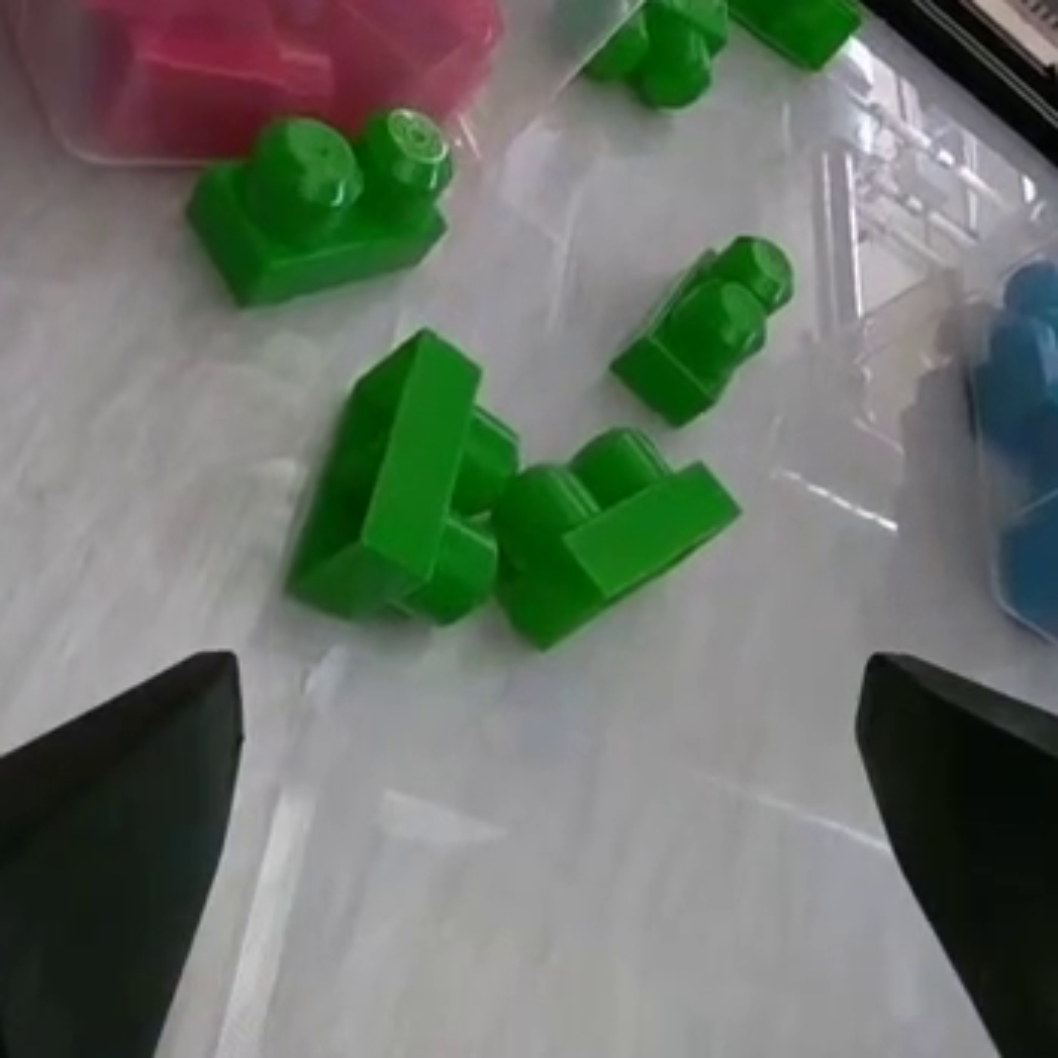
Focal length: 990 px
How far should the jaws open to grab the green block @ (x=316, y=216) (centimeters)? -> 4.1
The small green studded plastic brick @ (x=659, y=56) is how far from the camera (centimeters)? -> 37.3
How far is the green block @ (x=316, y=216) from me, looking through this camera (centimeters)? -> 23.5
